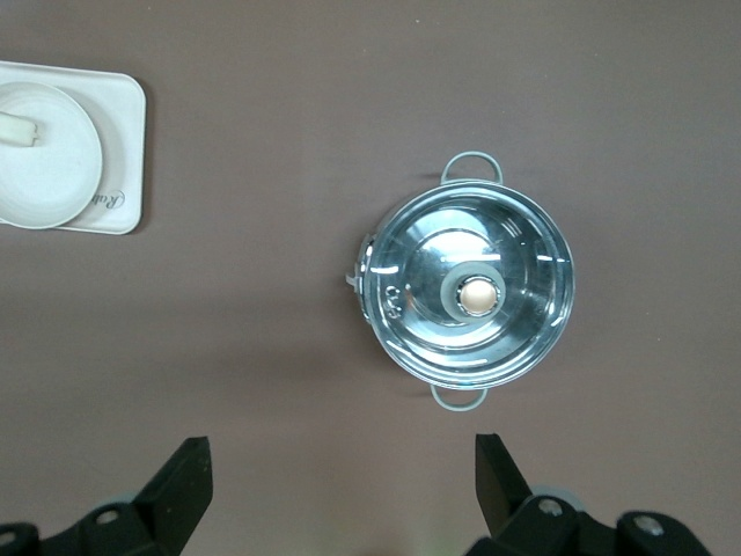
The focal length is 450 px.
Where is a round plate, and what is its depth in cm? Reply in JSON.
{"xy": [50, 178], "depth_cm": 63.2}
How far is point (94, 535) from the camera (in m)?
0.097
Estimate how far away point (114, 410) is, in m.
0.670
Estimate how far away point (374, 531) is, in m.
0.680
